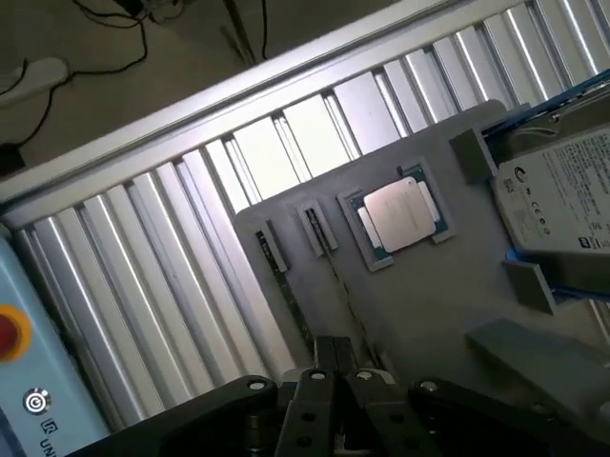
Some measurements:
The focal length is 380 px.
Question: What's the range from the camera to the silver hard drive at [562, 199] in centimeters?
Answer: About 19.3 cm.

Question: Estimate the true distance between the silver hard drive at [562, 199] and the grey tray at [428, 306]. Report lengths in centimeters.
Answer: Looks like 10.9 cm.

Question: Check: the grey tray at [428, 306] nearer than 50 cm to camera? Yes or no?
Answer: Yes

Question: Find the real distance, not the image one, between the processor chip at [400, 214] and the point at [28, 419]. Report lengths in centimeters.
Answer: Around 27.5 cm, point to point.

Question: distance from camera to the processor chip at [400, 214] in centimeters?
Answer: The camera is 24.9 cm from the processor chip at [400, 214].

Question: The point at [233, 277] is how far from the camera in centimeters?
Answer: Its depth is about 27.5 cm.

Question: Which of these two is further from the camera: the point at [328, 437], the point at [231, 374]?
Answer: The point at [231, 374], it's more distant.

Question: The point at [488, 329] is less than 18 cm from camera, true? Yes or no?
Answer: No

